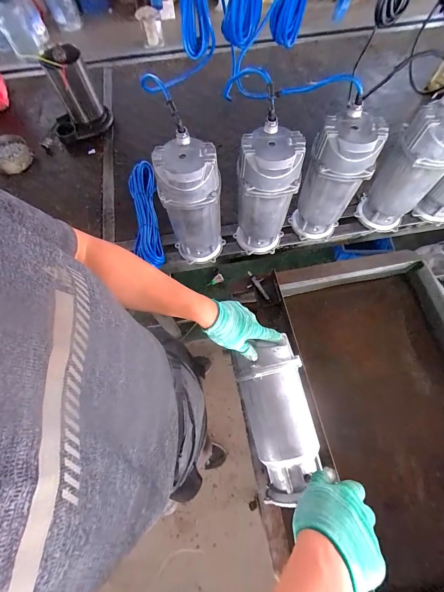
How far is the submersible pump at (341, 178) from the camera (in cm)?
64.1
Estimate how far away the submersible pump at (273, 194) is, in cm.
62.8
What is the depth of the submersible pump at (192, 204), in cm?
62.5
